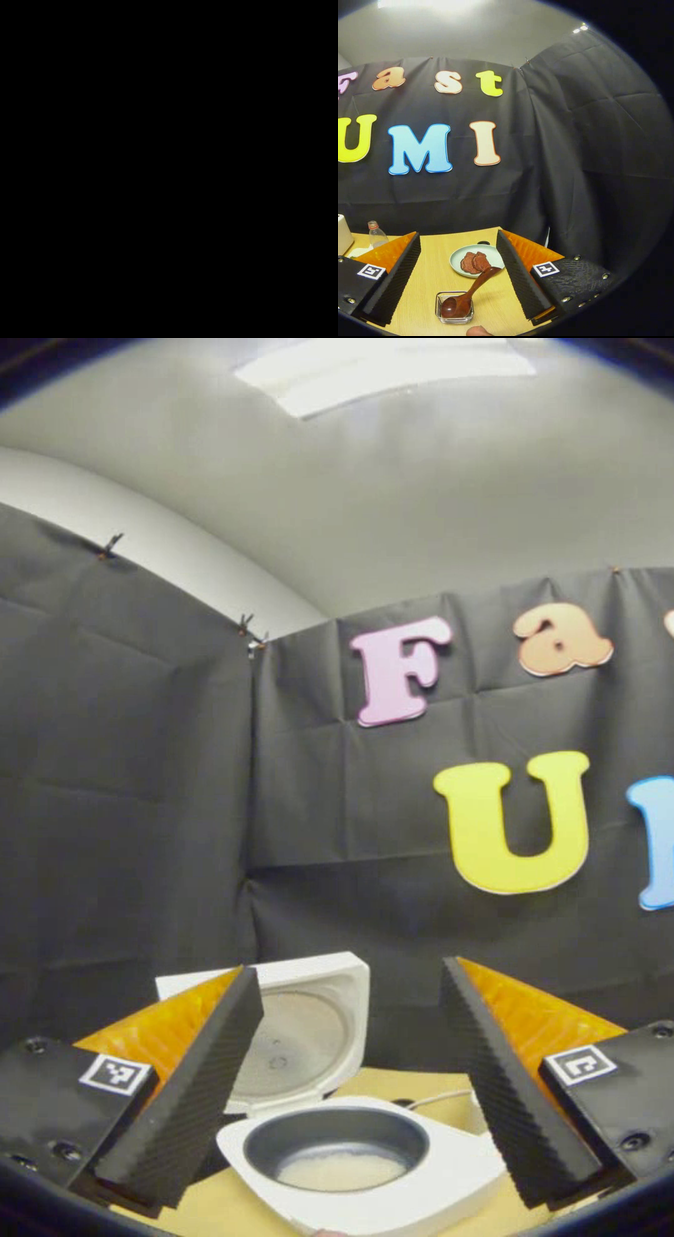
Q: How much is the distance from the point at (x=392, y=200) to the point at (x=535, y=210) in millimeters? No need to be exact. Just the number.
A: 800
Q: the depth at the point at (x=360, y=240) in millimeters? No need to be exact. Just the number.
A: 356
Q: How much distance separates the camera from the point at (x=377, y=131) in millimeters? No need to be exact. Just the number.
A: 546
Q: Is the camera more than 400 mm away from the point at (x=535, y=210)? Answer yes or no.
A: yes
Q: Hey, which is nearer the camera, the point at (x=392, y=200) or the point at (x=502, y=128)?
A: point at (x=392, y=200)
